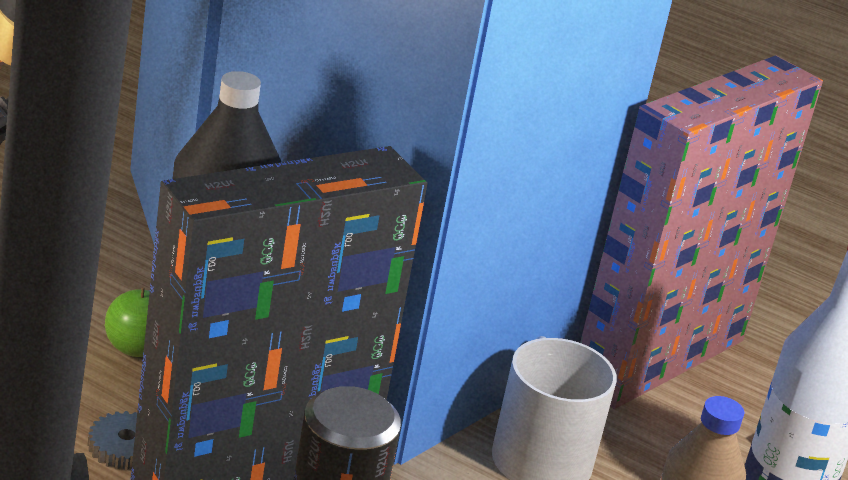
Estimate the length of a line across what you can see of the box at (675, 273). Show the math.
Physical size ≈ 30.8 cm
Edges: (638, 396), (738, 69)
Apparent size = √((738 - 638)² + (396 - 69)²) = 342 px
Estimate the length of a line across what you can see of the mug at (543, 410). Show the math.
Physical size ≈ 8.5 cm
Edges: (503, 401), (604, 424)
Apparent size = √((604 - 503)² + (424 - 401)²) = 104 px
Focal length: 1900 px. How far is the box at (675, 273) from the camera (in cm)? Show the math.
Distance from the camera = focal length × physical size / apparent size = 1900 × 30.8 / 342 = 171.1 cm
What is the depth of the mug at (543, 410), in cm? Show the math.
Distance from the camera = focal length × physical size / apparent size = 1900 × 8.5 / 104 = 155.3 cm
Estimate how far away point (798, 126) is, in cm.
168.8
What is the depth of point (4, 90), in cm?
200.7
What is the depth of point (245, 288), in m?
1.38
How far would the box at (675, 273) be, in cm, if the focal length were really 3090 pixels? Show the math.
Distance from the camera = focal length × physical size / apparent size = 3090 × 30.8 / 342 = 278.3 cm
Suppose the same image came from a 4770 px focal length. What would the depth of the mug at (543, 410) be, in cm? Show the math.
Distance from the camera = focal length × physical size / apparent size = 4770 × 8.5 / 104 = 389.9 cm
